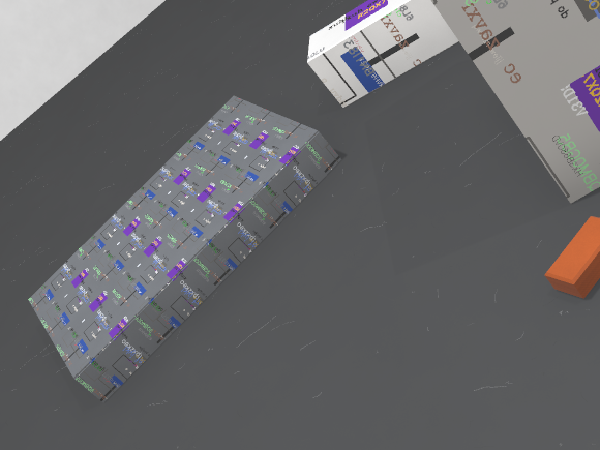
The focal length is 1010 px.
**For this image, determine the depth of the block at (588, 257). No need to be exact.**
46 centimeters.

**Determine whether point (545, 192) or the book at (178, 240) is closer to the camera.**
Point (545, 192).

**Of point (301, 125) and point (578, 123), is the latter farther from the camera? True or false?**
False.

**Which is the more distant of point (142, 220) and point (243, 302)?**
Point (142, 220).

